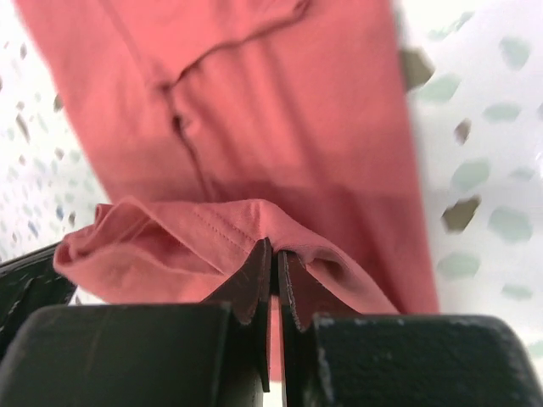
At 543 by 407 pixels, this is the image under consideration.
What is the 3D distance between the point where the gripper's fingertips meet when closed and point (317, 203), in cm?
4.1

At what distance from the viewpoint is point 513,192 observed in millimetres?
139

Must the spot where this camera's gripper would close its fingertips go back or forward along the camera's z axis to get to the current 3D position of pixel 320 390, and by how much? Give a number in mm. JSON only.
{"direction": "back", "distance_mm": 116}

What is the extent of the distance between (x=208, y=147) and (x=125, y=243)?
0.071 meters

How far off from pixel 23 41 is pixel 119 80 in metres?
0.121

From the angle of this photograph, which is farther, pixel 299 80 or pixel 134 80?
pixel 134 80

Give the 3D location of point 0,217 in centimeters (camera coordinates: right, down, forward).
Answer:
(-36.8, 1.2, 43.7)

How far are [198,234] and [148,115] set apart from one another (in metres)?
0.090

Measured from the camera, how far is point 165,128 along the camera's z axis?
20.6cm

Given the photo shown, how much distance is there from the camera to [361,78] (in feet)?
0.481

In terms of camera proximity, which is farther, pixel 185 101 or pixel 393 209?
pixel 185 101

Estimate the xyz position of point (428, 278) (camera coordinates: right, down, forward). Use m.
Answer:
(0.076, 0.035, 0.168)

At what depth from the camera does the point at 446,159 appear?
147 millimetres

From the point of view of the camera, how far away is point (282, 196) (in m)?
0.185

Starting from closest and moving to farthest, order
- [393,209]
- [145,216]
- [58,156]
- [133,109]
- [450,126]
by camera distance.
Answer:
[450,126]
[393,209]
[145,216]
[133,109]
[58,156]

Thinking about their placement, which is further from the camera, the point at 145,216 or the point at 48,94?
the point at 48,94

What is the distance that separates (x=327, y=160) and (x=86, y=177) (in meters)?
0.233

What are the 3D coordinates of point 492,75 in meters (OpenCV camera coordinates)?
(0.082, -0.051, 0.127)

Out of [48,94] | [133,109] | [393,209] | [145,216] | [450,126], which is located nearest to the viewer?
[450,126]

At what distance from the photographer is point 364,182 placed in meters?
0.162

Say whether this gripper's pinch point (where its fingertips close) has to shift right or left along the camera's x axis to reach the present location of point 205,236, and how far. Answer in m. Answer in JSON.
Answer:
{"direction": "left", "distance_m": 0.036}

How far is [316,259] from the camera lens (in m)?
0.151

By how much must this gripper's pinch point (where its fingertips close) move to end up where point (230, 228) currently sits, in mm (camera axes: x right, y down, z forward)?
(-24, -7, 27)

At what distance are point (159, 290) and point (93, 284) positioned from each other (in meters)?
0.038

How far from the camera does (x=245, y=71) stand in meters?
0.169

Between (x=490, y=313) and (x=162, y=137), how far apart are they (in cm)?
21.0

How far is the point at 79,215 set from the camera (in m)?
0.331
